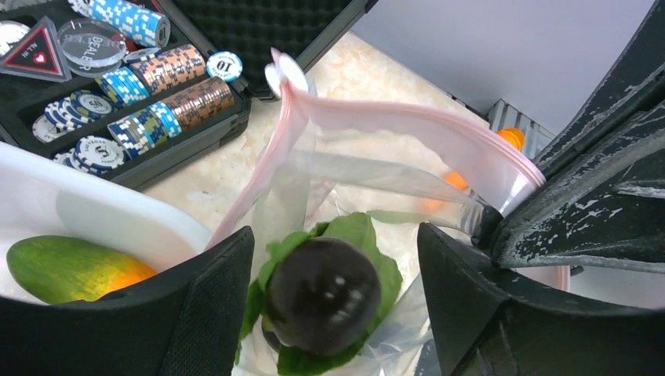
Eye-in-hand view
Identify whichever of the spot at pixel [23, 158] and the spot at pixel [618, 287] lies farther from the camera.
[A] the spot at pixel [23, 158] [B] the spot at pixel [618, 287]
[B] the spot at pixel [618, 287]
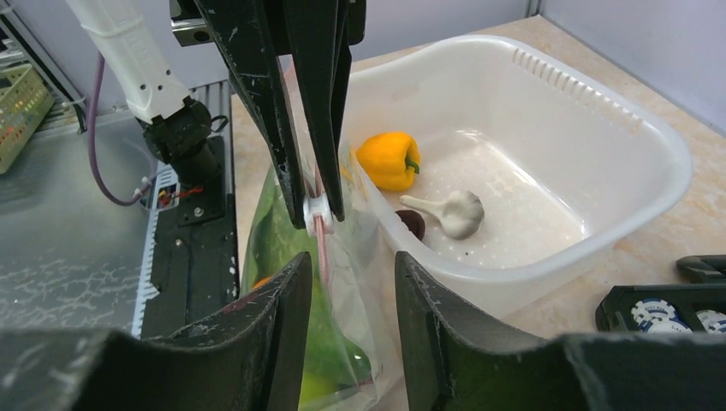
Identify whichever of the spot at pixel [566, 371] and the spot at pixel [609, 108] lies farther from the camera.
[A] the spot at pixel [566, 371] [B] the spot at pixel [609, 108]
[B] the spot at pixel [609, 108]
